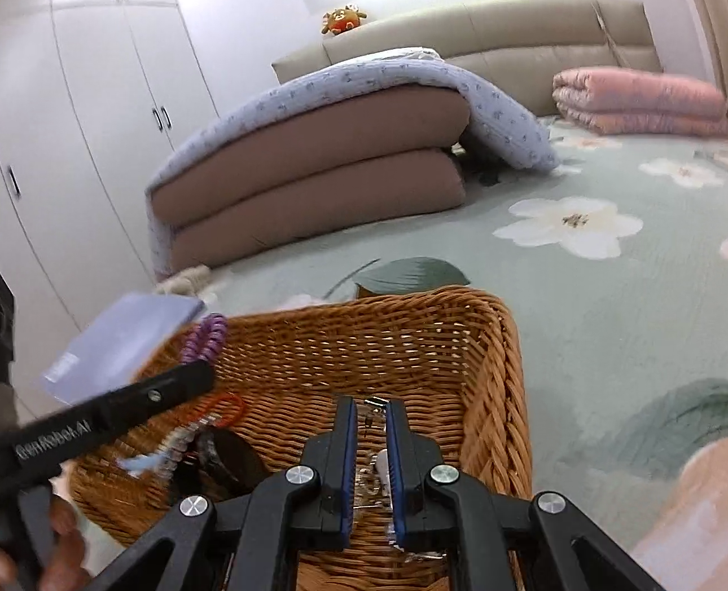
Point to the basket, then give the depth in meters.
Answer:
[507,395], 0.132 meters

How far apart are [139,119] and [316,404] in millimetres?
1701

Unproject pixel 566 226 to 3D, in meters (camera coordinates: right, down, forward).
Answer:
(0.246, -0.088, 0.367)

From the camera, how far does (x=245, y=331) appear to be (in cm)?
26.0

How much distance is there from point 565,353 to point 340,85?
500 millimetres

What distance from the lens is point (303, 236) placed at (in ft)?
2.00

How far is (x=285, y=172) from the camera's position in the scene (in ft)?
1.84

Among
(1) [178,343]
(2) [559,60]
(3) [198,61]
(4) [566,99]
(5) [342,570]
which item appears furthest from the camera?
(3) [198,61]

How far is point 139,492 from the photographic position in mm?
193

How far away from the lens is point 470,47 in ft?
3.88

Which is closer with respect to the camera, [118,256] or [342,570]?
[342,570]

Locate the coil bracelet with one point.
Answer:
(205, 335)

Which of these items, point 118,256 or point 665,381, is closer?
point 665,381

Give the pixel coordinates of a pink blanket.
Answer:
[638, 96]

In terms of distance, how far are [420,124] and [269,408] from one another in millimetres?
463

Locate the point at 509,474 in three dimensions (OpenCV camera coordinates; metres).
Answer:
(0.050, 0.061, 0.100)

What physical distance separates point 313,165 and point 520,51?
129.0 centimetres

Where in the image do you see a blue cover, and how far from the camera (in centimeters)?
(327, 170), 55.8 centimeters

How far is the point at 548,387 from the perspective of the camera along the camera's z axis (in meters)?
0.19

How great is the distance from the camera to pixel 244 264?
0.62 m

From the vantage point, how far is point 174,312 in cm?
47.3
